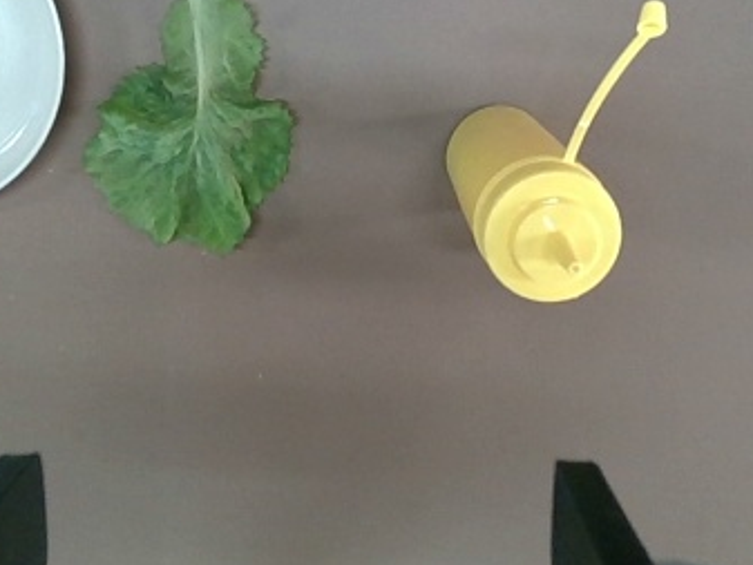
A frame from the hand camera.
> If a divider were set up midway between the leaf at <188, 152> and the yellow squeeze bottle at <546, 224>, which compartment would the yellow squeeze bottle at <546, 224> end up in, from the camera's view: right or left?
right
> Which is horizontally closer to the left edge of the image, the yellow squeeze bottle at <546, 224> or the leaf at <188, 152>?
the leaf
